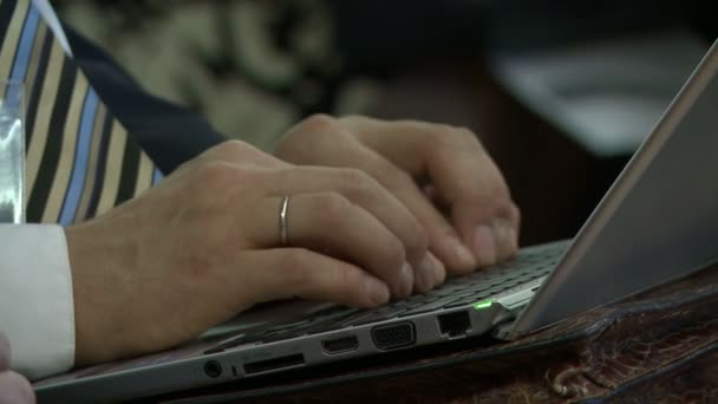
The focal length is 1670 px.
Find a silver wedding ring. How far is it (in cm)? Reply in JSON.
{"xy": [284, 221], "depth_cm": 65.8}
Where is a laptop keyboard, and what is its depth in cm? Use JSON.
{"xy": [417, 304], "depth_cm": 65.7}
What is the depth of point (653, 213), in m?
0.58
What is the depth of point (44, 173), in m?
0.77
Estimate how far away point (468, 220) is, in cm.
78.9
